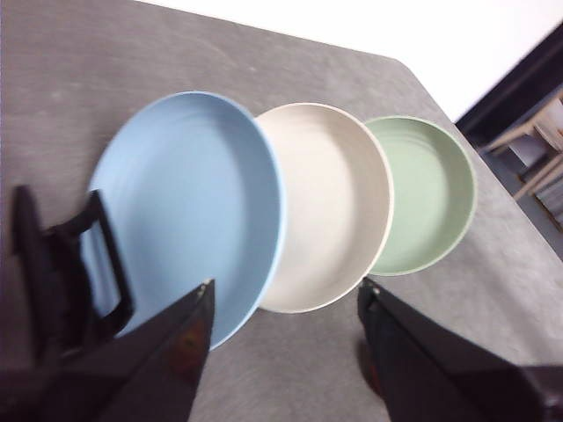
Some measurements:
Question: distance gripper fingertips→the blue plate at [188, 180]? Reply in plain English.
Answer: The gap between the jaw tips and the blue plate at [188, 180] is about 220mm.

